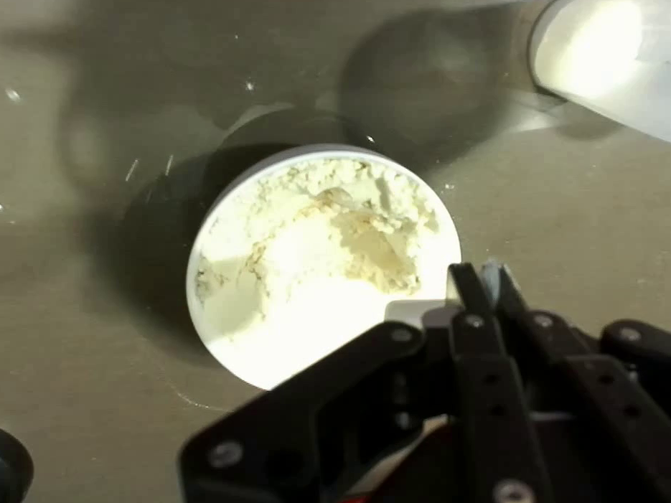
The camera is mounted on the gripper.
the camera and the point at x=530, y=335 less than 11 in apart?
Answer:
Yes
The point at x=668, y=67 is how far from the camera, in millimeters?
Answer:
Around 219 mm
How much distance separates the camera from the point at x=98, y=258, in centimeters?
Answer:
Around 35.7 cm
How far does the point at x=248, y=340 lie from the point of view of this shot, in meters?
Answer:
Around 0.316 m
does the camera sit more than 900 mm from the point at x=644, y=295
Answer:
No
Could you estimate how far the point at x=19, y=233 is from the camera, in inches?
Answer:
Around 13.5 in
